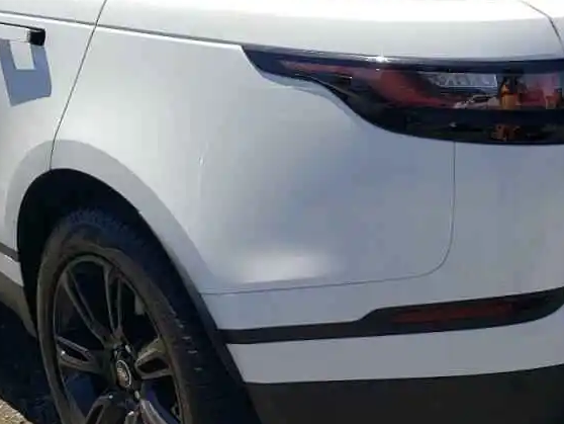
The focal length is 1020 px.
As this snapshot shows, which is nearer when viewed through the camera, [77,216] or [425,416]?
[425,416]

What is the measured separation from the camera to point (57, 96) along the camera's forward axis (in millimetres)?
2456

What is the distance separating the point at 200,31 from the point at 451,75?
1.90 ft

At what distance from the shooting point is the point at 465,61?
173cm

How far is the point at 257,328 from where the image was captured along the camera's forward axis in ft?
6.65

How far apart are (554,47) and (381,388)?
722mm

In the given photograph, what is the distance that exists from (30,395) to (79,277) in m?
0.93

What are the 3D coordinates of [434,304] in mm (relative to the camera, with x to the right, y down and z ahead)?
(276, 165, 1859)

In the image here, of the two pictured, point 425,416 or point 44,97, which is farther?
point 44,97

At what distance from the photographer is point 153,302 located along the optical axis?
7.30ft

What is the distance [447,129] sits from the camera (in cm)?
176

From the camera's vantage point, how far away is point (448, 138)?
1.76 meters

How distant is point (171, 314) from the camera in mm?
2191

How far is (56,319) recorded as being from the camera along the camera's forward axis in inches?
106

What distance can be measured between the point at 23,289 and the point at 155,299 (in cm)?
76

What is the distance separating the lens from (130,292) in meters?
2.40

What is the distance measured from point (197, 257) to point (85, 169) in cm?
43

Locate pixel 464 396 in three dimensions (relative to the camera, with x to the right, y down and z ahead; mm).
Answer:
(341, 340, 1928)

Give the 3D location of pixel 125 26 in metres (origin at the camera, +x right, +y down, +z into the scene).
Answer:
(-0.35, -0.41, 2.26)

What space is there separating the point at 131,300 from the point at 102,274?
12 cm

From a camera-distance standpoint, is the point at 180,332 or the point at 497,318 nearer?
the point at 497,318
